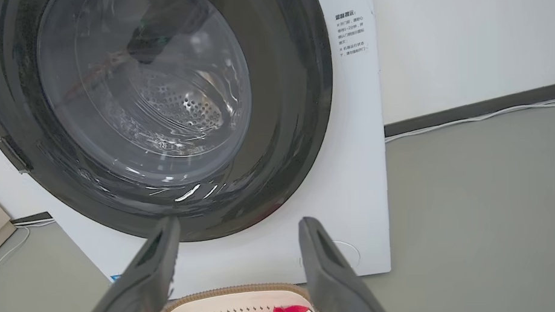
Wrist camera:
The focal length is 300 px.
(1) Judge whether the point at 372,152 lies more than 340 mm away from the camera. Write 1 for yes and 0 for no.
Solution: 1
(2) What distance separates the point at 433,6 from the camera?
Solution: Roughly 794 mm.
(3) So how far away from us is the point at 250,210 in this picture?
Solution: Roughly 454 mm.
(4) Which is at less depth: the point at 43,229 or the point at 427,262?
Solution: The point at 427,262.
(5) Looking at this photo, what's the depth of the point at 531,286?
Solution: Roughly 517 mm.
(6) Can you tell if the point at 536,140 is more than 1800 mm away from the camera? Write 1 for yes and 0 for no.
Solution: 0
